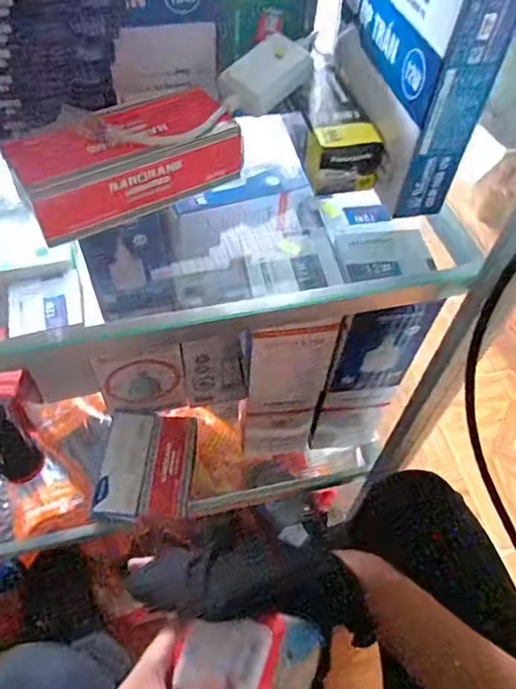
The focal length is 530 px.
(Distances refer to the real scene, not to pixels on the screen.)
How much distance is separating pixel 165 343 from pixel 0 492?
0.45 meters

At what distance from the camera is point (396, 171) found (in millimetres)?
413

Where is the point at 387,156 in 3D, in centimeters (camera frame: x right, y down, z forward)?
(10.3, -15.1, 42.4)

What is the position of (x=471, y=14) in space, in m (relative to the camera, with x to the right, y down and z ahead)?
(0.126, -0.196, 0.311)

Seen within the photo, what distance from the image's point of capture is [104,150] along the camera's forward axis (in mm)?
385

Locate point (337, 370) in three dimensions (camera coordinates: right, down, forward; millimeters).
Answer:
(82, 26, 558)

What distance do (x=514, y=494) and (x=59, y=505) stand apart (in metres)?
0.94

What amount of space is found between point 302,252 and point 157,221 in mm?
161

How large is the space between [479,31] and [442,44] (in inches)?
0.84

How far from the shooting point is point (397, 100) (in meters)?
0.40

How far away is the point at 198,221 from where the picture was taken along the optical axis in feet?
1.80

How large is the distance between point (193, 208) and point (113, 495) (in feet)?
1.14

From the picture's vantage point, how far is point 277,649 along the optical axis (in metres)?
0.37

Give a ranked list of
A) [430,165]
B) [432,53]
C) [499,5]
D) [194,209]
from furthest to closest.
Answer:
1. [194,209]
2. [430,165]
3. [432,53]
4. [499,5]

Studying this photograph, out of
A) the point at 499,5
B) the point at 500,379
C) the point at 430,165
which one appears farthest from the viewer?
the point at 500,379

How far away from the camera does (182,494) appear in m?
0.64

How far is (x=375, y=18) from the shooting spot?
0.41 m

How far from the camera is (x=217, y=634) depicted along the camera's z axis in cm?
40.0

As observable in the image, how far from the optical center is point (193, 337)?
650 millimetres

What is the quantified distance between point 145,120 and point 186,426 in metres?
0.39

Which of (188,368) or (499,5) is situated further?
(188,368)

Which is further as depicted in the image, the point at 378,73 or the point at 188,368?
the point at 188,368

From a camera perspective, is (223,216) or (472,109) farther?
(223,216)
